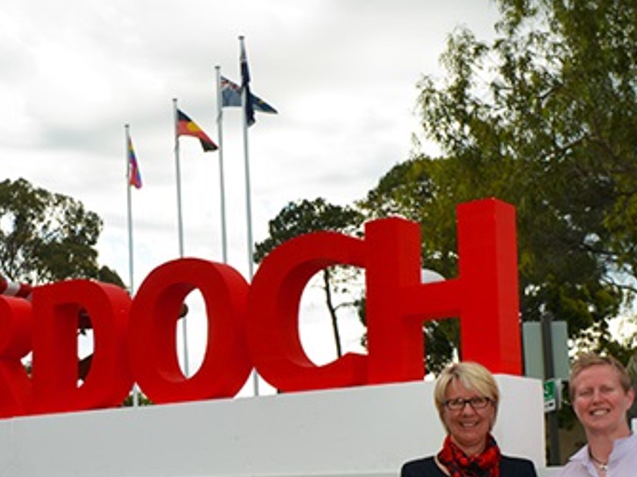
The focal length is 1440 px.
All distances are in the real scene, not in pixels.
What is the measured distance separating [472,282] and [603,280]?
2757 cm

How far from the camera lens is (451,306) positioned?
5.69 metres

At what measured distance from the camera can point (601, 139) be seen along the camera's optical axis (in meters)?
21.6

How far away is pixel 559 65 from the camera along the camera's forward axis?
2238cm

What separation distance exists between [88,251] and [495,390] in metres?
42.7

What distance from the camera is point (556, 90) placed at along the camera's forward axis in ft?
71.9

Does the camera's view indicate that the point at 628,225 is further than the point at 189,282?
Yes

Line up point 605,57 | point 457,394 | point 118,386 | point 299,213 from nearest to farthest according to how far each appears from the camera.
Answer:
point 457,394, point 118,386, point 605,57, point 299,213

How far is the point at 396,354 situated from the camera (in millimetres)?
5702

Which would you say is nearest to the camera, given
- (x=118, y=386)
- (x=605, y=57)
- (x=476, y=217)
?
(x=476, y=217)

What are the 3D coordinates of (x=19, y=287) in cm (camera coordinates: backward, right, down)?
(-1045, -219, 36)

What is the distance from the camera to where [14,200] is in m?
46.3

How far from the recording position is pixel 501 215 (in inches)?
221

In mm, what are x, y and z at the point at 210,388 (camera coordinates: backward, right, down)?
(-6264, -473, 657)

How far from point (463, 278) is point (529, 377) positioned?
79 cm

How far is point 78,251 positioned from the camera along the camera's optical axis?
4627 cm

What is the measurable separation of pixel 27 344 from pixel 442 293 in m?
2.62

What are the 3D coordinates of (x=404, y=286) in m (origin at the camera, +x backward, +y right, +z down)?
(-5.80, 0.34, 0.19)

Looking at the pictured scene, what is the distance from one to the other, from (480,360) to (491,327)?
14 centimetres

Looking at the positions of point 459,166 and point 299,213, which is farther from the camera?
point 299,213

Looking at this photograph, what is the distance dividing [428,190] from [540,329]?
28.9 metres

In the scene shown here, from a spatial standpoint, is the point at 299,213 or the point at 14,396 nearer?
the point at 14,396

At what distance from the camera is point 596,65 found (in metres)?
21.3
